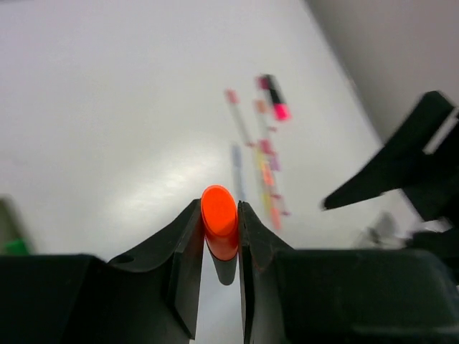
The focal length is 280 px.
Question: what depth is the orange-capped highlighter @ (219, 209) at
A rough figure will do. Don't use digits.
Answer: one hundred thirty millimetres

